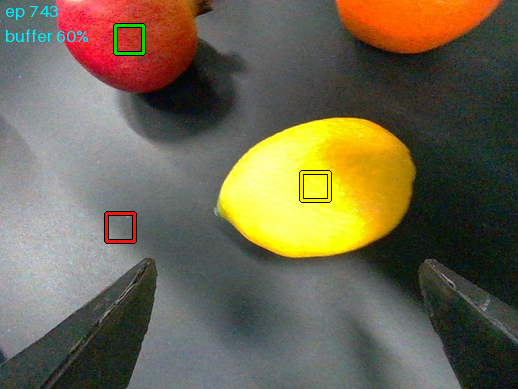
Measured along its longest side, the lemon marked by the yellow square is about 8.6 centimeters.
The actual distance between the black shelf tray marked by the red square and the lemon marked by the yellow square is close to 12.4 centimeters.
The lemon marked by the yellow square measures 5.4 centimeters across.
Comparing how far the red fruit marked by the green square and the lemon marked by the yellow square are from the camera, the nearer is the lemon.
